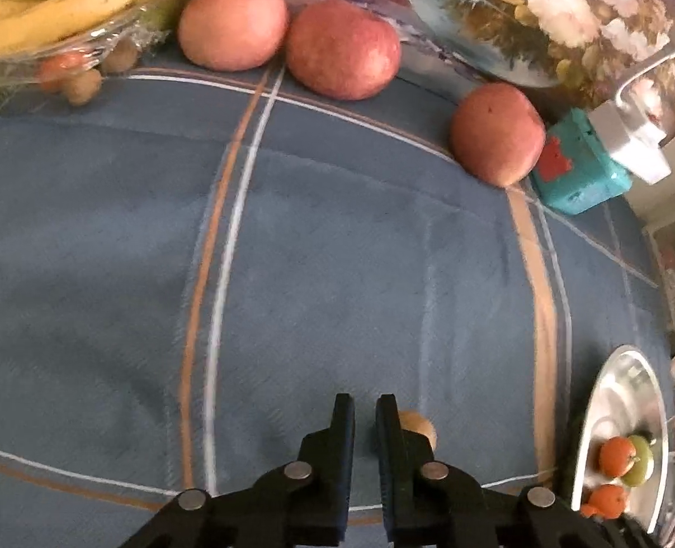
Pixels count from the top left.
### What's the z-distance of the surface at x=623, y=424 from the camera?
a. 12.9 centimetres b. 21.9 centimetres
b

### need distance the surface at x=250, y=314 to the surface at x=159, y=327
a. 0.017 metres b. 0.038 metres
b

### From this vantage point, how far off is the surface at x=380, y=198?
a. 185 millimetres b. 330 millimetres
a

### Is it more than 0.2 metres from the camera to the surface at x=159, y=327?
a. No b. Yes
a

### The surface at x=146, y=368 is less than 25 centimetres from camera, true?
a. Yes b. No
a

